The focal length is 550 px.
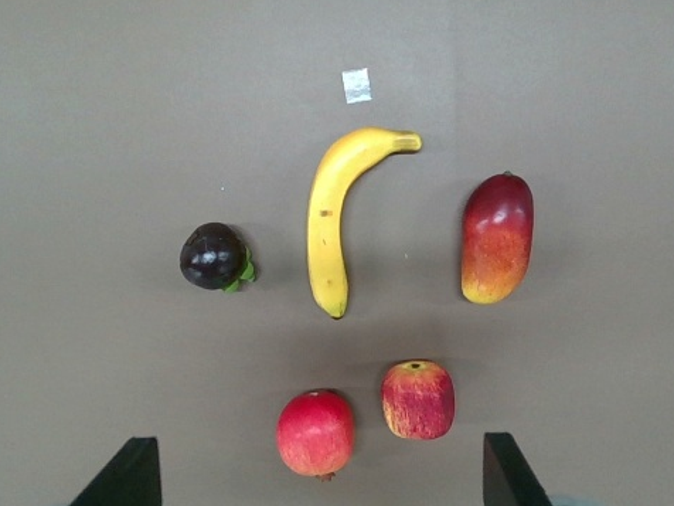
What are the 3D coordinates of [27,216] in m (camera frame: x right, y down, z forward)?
(-0.311, -0.037, 0.561)

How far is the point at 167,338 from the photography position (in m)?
0.574

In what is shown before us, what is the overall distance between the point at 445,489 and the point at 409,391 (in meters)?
0.153

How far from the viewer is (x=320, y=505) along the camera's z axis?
0.597m

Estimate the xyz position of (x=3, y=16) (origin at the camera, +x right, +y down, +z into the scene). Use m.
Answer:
(-0.316, -0.225, 0.525)

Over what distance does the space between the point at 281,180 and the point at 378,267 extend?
0.127 metres

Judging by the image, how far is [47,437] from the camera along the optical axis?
0.608 meters

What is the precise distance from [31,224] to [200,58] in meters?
0.241

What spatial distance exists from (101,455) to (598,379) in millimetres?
531

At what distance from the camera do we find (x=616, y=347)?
53.7cm

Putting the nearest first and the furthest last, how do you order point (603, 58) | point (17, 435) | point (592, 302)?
1. point (603, 58)
2. point (592, 302)
3. point (17, 435)

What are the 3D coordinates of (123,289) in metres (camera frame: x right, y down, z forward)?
(-0.217, 0.037, 0.568)

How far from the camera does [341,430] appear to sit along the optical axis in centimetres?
52.1

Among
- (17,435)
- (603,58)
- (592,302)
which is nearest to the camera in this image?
(603,58)

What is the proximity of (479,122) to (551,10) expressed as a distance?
0.386ft

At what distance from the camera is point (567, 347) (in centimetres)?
54.1

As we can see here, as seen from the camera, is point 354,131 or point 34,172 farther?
point 34,172

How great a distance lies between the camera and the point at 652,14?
47.6 centimetres

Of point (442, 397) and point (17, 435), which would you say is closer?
point (442, 397)

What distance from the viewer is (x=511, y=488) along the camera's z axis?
0.121 m

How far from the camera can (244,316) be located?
56.3 cm

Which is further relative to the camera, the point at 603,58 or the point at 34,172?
the point at 34,172

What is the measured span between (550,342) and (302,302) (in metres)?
0.251
